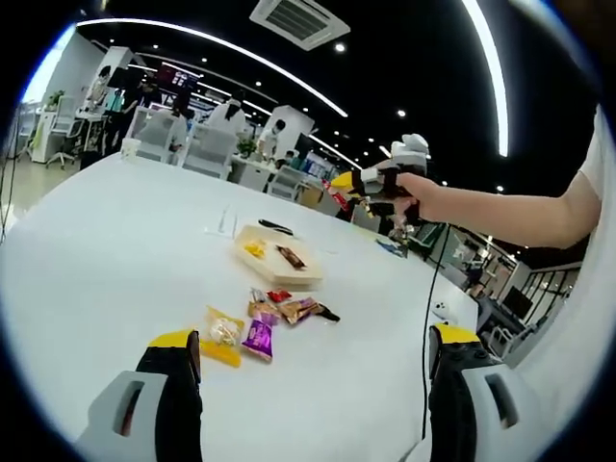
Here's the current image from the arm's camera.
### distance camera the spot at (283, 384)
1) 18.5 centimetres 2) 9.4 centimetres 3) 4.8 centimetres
1) 18.5 centimetres

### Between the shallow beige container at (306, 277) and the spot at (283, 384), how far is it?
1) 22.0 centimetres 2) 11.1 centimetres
1) 22.0 centimetres

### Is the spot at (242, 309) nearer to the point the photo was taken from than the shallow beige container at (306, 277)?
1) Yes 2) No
1) Yes

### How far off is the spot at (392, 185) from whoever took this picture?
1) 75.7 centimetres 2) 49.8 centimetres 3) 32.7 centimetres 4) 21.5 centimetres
3) 32.7 centimetres

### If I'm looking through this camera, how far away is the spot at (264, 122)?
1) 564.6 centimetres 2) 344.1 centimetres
1) 564.6 centimetres

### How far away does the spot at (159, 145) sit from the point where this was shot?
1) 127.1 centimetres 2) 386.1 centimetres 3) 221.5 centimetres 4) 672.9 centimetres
1) 127.1 centimetres

